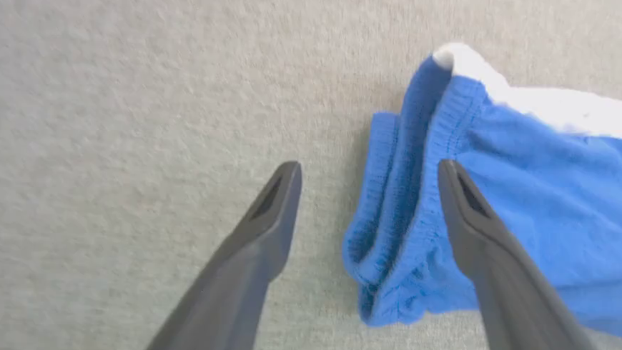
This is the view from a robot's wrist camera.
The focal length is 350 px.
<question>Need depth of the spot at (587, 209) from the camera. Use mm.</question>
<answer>I'd estimate 192 mm.</answer>
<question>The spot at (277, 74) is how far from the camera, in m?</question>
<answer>It's about 0.186 m away.</answer>
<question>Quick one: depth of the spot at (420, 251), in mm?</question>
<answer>That's 156 mm.</answer>
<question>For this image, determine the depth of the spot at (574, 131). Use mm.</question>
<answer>Estimated at 203 mm.</answer>
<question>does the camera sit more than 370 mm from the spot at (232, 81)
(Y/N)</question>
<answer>N</answer>
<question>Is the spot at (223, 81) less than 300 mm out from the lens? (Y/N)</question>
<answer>Y</answer>
